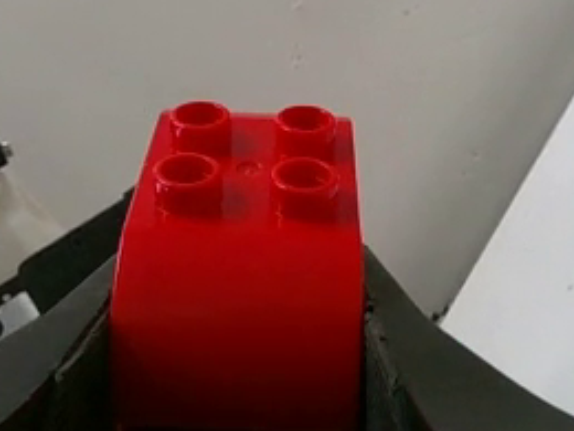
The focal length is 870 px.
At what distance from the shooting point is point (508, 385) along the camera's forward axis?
0.09 metres

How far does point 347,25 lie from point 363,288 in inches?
28.83

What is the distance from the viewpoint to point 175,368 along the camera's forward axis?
11.1 centimetres

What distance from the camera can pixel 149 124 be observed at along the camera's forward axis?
2.674ft

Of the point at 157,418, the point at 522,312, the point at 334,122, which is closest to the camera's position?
the point at 157,418

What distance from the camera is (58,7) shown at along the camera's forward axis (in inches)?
30.22

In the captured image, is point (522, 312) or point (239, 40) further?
point (239, 40)

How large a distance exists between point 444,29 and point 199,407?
77.3cm

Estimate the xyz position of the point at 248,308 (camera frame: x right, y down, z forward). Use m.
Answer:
(-0.005, 0.012, 0.110)

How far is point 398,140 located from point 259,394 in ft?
2.52

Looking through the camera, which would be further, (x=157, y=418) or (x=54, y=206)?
(x=54, y=206)

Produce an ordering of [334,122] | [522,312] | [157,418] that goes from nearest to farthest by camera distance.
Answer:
[157,418] → [334,122] → [522,312]

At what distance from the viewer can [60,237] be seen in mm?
271

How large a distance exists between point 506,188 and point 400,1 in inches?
8.93

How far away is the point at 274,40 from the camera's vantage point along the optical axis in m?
0.81

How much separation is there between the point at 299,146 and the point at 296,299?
0.03 metres

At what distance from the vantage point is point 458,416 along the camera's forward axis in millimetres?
80

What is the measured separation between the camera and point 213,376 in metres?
0.11

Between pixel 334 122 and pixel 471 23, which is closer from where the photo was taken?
pixel 334 122

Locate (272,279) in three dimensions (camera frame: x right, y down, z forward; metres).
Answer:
(-0.002, 0.008, 0.111)

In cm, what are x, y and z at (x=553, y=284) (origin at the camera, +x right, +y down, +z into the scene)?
(21.2, 5.4, 69.5)

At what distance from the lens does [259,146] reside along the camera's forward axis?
0.13m
